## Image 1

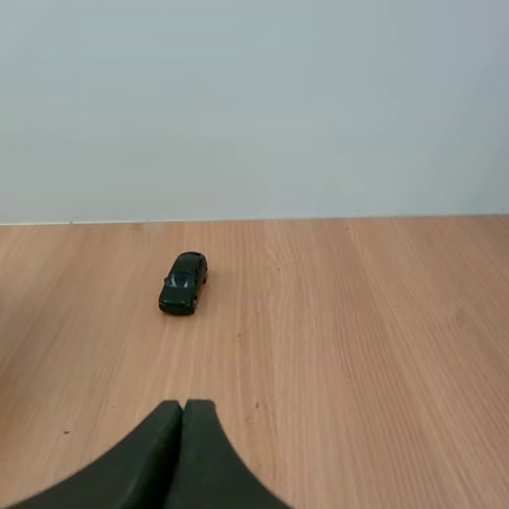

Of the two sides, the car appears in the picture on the left.
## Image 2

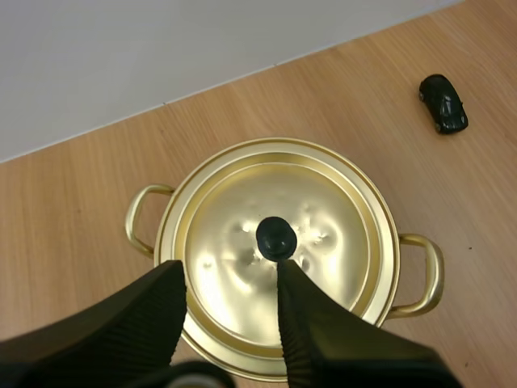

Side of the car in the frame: right.
